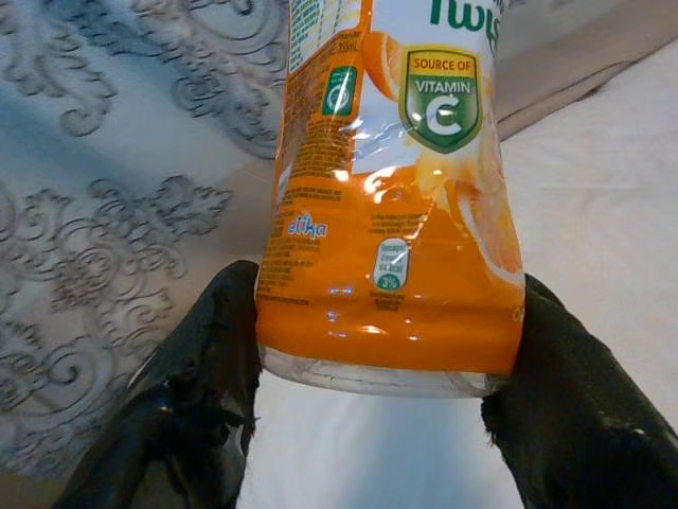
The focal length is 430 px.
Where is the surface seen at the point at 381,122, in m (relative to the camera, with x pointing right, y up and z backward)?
(0.008, 0.023, -0.075)

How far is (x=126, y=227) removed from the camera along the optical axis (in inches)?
13.33

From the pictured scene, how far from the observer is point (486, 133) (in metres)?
0.077

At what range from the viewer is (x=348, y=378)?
71mm

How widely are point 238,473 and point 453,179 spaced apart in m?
0.061

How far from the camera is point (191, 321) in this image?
7.2 centimetres

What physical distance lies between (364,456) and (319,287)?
20.7cm

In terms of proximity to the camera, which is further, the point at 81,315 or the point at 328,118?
the point at 81,315

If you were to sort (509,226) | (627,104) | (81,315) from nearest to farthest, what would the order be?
(509,226)
(81,315)
(627,104)

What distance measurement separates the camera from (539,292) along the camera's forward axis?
0.266ft

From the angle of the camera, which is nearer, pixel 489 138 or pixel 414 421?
pixel 489 138

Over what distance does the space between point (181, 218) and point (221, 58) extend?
130mm

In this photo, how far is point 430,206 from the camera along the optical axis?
0.229 ft

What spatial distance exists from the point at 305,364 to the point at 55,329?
303 millimetres

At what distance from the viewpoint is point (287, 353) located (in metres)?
0.074

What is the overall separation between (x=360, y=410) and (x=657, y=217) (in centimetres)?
27.9

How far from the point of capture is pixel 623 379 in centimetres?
6.4

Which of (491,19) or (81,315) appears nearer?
(491,19)

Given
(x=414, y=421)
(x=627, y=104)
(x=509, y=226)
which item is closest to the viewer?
(x=509, y=226)

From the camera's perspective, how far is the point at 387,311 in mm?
68

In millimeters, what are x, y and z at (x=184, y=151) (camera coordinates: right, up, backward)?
(-120, 81, -341)

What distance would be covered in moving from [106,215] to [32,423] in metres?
0.158

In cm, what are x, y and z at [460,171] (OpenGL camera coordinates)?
(2.1, 1.4, -7.3)
